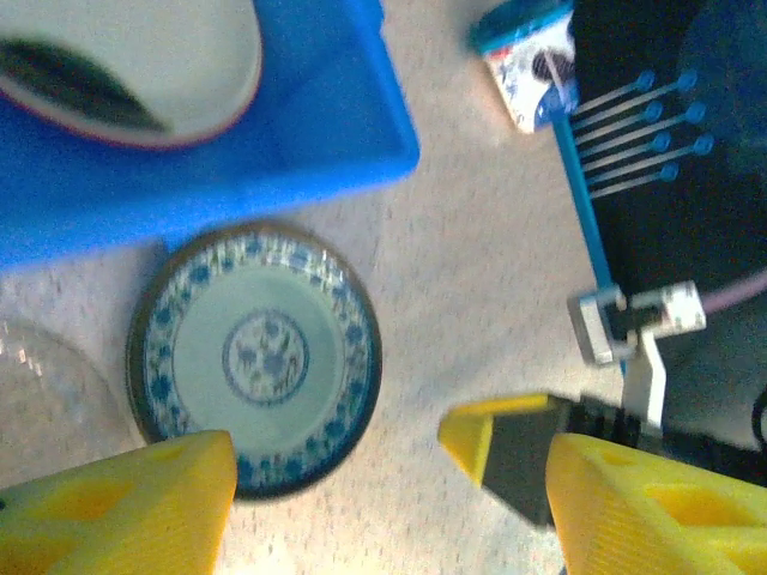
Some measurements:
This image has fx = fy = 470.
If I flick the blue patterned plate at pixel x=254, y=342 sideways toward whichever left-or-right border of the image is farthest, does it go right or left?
right
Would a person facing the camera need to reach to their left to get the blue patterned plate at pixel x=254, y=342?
no
